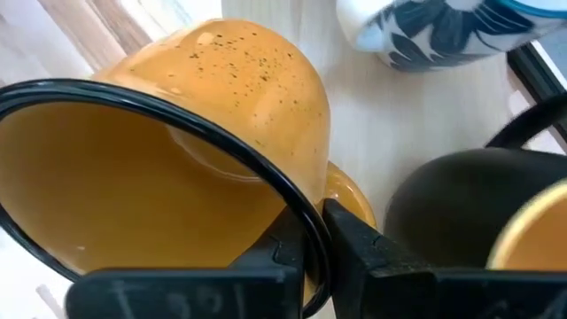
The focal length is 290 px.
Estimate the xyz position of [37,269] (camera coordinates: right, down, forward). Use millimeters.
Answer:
(-312, 135, 359)

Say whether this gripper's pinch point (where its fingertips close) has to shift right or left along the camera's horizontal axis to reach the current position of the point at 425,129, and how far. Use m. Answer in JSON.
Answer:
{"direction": "right", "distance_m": 0.151}

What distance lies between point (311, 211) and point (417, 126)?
0.289 metres

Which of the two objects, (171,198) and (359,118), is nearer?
(171,198)

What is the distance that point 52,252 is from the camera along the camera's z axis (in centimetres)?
12.3

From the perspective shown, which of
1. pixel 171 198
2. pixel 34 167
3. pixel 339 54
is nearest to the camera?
pixel 34 167

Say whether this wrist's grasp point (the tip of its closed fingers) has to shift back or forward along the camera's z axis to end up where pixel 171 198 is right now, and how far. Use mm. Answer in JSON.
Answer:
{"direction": "forward", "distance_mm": 45}

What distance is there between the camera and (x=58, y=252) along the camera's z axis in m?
0.124

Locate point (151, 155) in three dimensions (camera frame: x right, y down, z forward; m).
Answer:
(-0.070, -0.004, 0.151)

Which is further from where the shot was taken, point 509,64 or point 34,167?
point 509,64

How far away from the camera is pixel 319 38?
32.0 centimetres

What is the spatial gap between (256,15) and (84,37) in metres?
0.204

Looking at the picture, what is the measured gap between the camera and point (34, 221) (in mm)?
119

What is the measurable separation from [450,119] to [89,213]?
0.348 m

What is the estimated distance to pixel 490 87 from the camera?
0.325 m

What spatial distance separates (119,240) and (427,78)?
0.333 metres

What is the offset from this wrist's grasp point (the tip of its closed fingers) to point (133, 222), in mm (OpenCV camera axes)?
(-86, 12, 34)

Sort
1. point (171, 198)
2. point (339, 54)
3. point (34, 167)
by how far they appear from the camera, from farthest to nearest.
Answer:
point (339, 54) → point (171, 198) → point (34, 167)

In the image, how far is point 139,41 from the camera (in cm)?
33.1

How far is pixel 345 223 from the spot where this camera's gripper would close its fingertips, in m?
0.029

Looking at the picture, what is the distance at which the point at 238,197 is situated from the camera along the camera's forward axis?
161 mm

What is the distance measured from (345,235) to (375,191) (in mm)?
266

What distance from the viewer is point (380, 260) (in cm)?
6.1

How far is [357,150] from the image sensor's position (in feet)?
1.079

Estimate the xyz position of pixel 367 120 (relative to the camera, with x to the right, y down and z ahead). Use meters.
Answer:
(0.094, -0.048, 0.327)

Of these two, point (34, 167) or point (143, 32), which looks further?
point (143, 32)

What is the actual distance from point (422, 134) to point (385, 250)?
0.981 feet
